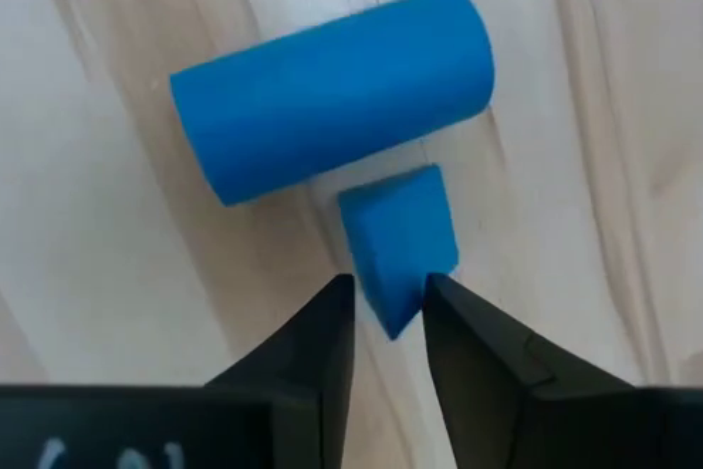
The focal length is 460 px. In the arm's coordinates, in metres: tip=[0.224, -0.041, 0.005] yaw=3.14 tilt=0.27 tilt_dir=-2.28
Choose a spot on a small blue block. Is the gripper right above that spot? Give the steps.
Small blue block: pixel (399, 246)
Where the gripper would land: (391, 295)
Error right in the image ≈ 0.002 m
Error up in the image ≈ 0.012 m
Image right, in the arm's axes = (cos(yaw), sin(yaw)) = (cos(3.14), sin(3.14)) = (-1.000, 0.002)
Image up, in the arm's axes = (-sin(yaw), cos(yaw)) = (-0.002, -1.000)
Move = error right × image right + error up × image up = 0.002 × (-1.000, 0.002) + 0.012 × (-0.002, -1.000) = (-0.002, -0.012) m
New position = tip + move = (0.224, -0.041) + (-0.002, -0.012) = (0.222, -0.053) m
Distance to move = √((-0.002)² + (-0.012)²) = 0.012 m
Lined up (within 0.02 m)? 0.012 < 0.02, so yes
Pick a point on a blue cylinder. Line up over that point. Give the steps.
Blue cylinder: pixel (333, 95)
Where the gripper would land: (391, 295)
Error right in the image ≈ -0.015 m
Error up in the image ≈ 0.044 m
Image right, in the arm's axes = (cos(yaw), sin(yaw)) = (cos(3.14), sin(3.14)) = (-1.000, 0.002)
Image up, in the arm's axes = (-sin(yaw), cos(yaw)) = (-0.002, -1.000)
Move = error right × image right + error up × image up = -0.015 × (-1.000, 0.002) + 0.044 × (-0.002, -1.000) = (0.015, -0.044) m
New position = tip + move = (0.224, -0.041) + (0.015, -0.044) = (0.239, -0.085) m
Distance to move = √(0.015² + (-0.044)²) = 0.046 m
Lined up to begin with (within 0.02 m)? 0.046 ≥ 0.02, so no
